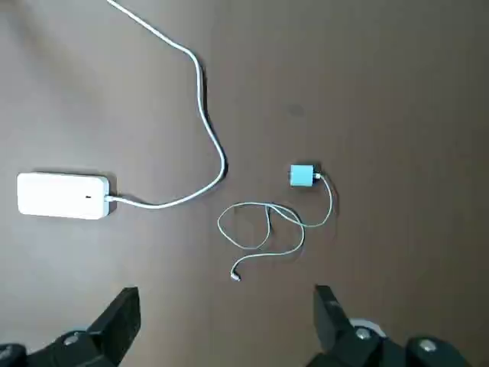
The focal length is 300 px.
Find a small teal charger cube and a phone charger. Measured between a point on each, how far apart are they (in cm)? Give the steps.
Small teal charger cube: pixel (301, 172), depth ≈ 59.0 cm
Phone charger: pixel (44, 194), depth ≈ 60.9 cm
Difference in the image plane ≈ 53.0 cm
Depth difference = 60.9 - 59.0 = 1.9 cm
Straight-line distance = √(difference in the image plane² + depth difference²) = √(53.0² + 1.9²) = 53.0 cm
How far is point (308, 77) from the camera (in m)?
0.59
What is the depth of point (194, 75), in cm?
59.9
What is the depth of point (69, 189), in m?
0.60
